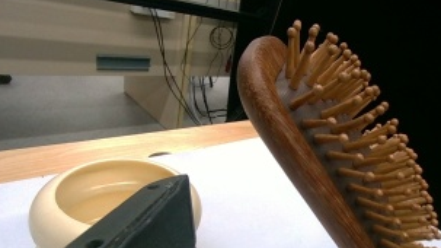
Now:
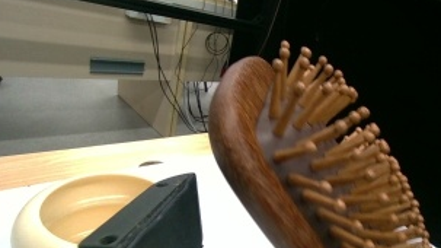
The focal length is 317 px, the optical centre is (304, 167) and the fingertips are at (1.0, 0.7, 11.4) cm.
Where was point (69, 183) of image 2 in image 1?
[82, 168]
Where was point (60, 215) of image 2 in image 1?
[76, 199]
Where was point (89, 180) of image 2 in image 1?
[102, 166]
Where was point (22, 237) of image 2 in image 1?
[39, 220]
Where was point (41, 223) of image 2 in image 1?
[57, 207]
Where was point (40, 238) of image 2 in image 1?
[57, 221]
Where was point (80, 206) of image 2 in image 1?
[94, 192]
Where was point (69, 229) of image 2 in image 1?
[85, 213]
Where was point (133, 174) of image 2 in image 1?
[144, 160]
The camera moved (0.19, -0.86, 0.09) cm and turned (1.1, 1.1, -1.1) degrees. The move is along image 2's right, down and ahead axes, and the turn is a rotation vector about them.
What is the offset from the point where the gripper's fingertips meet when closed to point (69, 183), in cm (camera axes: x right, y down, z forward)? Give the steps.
Match in image 1: (82, 168)
Lens distortion: small
Corrected for the turn = (82, 168) rotated by (-1.1, -1.1, 1.1) degrees = (73, 170)
Disparity in y = 170 - 183 = -13 px
Pixels from centre = 170 - 167 = 3 px
Depth = (focal length × move down - pixels from centre × move ahead) / disparity = (317 × (-0.86) - 3 × 0.09) / (-13) = (-272.62 - 0.27) / (-13) = -272.89 / (-13) = 21.0 cm
Right of the camera ≈ -15.8 cm
Down from the camera ≈ 1.0 cm
Offset = (right, down, depth) - fingertips = (-15.8, 1.0, 21.0) - (1.0, 0.7, 11.4) = (-16.8, 0.3, 9.6) cm
Between the fingers? no
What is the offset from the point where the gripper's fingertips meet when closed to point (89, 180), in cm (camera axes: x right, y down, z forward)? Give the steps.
Match in image 1: (102, 166)
Lens distortion: small
Corrected for the turn = (102, 166) rotated by (-1.1, -1.1, 1.1) degrees = (93, 168)
Disparity in y = 168 - 180 = -12 px
Pixels from centre = 168 - 167 = 1 px
Depth = (focal length × move down - pixels from centre × move ahead) / disparity = (317 × (-0.86) - 1 × 0.09) / (-12) = (-272.62 - 0.09) / (-12) = -272.71 / (-12) = 22.7 cm
Right of the camera ≈ -15.6 cm
Down from the camera ≈ 0.9 cm
Offset = (right, down, depth) - fingertips = (-15.6, 0.9, 22.7) - (1.0, 0.7, 11.4) = (-16.6, 0.2, 11.3) cm
Between the fingers? no
